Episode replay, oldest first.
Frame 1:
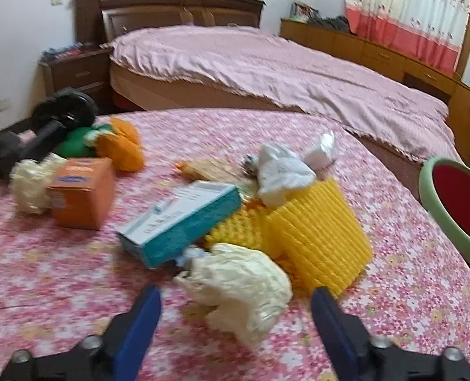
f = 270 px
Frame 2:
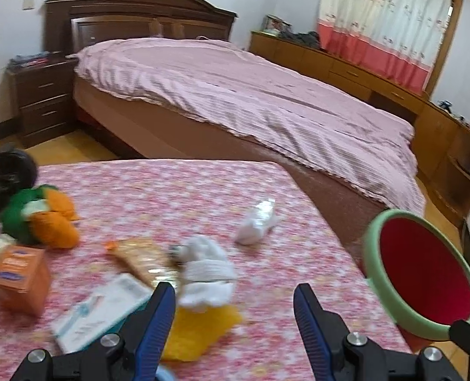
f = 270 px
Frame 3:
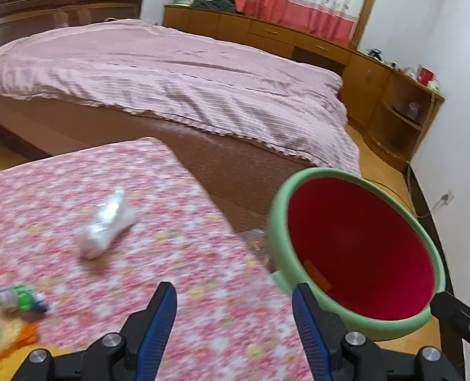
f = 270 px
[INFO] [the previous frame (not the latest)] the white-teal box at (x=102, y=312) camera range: 17.3 cm
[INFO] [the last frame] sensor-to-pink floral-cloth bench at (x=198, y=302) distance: 20.2 cm
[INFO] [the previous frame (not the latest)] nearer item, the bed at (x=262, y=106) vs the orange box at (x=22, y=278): the orange box
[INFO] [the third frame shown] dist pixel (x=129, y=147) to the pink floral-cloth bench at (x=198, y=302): 25.3 cm
